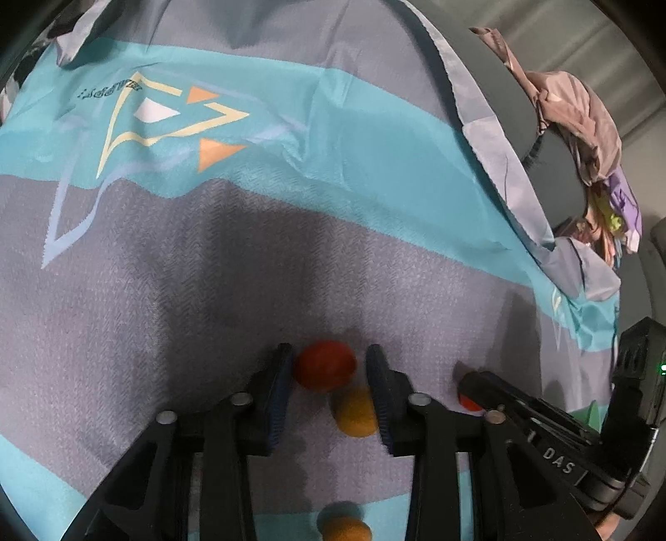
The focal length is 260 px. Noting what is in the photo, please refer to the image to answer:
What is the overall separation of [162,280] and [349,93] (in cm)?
27.3

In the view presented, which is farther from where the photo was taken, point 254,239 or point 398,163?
point 398,163

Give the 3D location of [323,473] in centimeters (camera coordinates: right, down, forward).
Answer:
(-0.5, 10.0, 11.0)

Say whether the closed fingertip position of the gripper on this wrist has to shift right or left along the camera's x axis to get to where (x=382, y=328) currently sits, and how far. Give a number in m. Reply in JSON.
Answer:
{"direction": "right", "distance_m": 0.030}

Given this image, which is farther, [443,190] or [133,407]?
[443,190]

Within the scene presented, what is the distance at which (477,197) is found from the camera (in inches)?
11.26

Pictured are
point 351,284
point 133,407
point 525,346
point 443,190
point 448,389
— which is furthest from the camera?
point 443,190

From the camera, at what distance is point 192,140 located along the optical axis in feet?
0.442

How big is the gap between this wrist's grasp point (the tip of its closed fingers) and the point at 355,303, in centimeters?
3.0

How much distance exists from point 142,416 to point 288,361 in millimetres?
66

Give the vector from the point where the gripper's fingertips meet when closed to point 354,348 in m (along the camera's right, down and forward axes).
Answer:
(0.012, 0.000, 0.005)

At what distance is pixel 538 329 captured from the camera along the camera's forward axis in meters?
0.191

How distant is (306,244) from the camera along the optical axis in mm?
127

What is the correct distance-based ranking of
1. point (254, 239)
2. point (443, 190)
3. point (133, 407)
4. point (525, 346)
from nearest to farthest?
point (133, 407), point (254, 239), point (525, 346), point (443, 190)

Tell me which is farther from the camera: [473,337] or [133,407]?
[473,337]

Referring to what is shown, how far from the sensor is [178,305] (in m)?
0.083

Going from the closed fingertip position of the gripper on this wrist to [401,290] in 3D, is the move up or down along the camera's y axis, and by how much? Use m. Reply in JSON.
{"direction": "up", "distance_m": 0.032}

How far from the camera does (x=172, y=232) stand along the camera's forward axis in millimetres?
94

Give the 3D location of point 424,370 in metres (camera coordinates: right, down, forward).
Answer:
(0.061, 0.056, 0.155)

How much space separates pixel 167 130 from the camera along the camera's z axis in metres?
0.130

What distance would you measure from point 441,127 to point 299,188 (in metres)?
0.267

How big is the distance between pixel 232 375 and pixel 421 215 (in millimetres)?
192

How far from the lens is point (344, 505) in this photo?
0.106 meters

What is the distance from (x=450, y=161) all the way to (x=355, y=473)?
34.7cm

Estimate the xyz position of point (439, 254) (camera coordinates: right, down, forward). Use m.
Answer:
(0.070, -0.020, 0.156)

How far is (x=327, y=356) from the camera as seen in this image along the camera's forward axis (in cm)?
11.3
